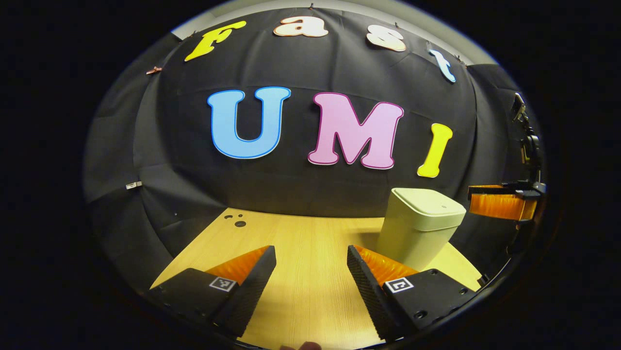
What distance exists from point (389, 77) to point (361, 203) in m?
0.627

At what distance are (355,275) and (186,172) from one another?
2.429 ft

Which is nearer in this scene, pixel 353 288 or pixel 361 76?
pixel 353 288

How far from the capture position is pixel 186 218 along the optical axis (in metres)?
0.619

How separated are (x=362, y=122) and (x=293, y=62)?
360 mm

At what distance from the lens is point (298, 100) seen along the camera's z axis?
0.463 meters

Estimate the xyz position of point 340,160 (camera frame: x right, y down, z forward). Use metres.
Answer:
(0.104, -0.083, 0.559)

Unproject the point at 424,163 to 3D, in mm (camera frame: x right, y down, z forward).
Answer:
(521, -89, 578)

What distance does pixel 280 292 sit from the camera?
0.300 meters

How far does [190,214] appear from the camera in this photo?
2.018 feet

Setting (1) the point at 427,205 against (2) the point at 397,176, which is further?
(2) the point at 397,176

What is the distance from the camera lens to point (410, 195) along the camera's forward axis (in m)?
0.371

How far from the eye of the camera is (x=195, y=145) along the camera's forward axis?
48.5cm

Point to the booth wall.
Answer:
(160, 146)

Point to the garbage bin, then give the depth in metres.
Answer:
(416, 233), 0.279 metres

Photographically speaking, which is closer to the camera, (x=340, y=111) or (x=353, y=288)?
(x=353, y=288)

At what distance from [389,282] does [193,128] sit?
28.28 inches

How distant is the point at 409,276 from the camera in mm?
68

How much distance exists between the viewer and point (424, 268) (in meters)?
0.330

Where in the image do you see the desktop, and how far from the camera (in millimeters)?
(310, 242), 526 millimeters
